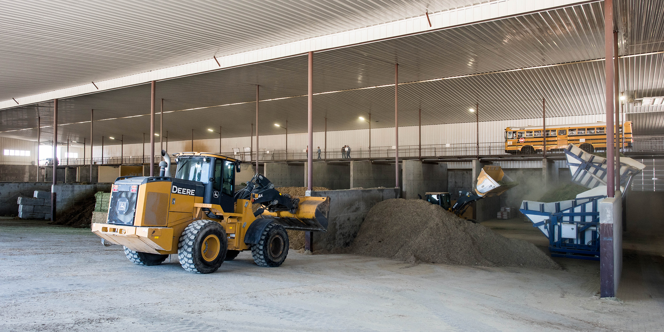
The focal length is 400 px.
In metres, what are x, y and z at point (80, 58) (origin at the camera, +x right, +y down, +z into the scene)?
(-10.47, -4.50, 16.56)

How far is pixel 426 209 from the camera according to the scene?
46.6 feet

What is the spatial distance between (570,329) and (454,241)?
6.79 metres

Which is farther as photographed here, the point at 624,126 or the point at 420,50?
the point at 624,126

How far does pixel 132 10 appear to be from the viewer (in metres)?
12.1

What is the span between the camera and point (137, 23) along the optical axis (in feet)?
42.9

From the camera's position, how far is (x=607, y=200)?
7.78 meters

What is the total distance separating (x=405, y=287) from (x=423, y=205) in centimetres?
694

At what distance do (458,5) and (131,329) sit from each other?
12179 mm

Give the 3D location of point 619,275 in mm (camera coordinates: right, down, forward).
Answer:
(6741, 2554, 9305)

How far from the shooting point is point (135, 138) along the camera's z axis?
4569cm

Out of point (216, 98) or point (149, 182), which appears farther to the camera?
point (216, 98)

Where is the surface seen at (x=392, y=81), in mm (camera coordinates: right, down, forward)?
(3273, -4582, 21516)

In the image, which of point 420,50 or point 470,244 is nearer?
point 470,244

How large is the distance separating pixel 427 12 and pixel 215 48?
841cm

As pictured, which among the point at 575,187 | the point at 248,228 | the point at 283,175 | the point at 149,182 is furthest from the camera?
the point at 283,175

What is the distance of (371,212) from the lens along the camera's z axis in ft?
49.1

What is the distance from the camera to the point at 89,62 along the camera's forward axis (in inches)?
676

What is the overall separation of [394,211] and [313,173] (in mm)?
16626

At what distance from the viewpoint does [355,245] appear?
1353 centimetres

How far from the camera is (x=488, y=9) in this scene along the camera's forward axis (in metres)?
12.2

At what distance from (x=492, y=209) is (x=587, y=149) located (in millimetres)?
7261

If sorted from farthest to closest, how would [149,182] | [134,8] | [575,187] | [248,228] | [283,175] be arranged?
[283,175]
[575,187]
[134,8]
[248,228]
[149,182]
